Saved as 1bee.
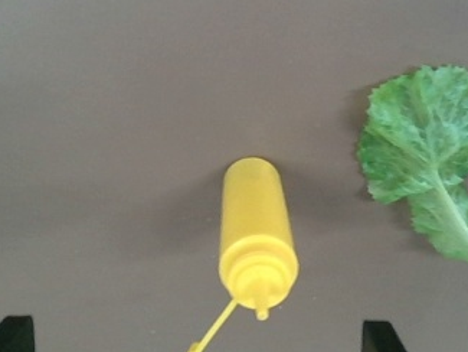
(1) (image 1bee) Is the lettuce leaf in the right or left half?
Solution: right
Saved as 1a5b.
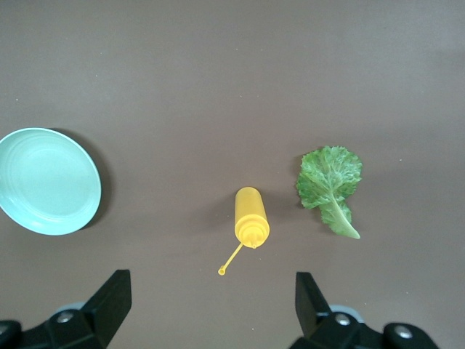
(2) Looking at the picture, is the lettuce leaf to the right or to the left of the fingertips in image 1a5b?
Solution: right
